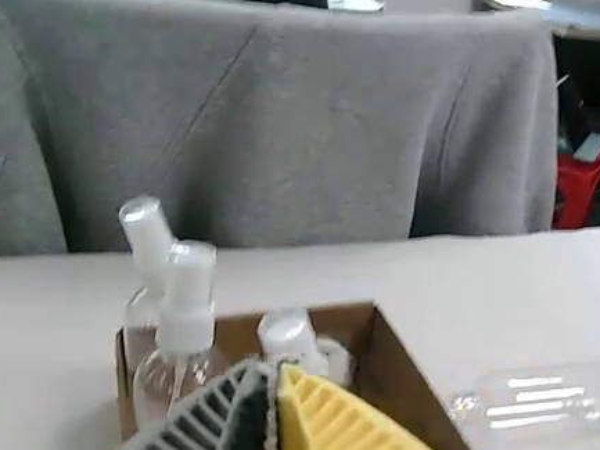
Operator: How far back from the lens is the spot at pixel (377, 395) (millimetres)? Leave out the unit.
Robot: 431
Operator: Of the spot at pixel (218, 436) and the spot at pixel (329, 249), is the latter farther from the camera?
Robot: Yes.
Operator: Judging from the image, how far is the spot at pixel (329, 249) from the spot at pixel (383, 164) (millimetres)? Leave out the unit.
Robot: 98
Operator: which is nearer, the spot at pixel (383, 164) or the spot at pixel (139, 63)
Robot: spot at pixel (139, 63)
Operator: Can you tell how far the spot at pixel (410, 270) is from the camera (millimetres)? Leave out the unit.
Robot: 578
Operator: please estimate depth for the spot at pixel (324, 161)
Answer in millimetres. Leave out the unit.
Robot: 576
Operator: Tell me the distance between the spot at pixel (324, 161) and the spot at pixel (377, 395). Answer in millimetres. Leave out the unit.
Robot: 231
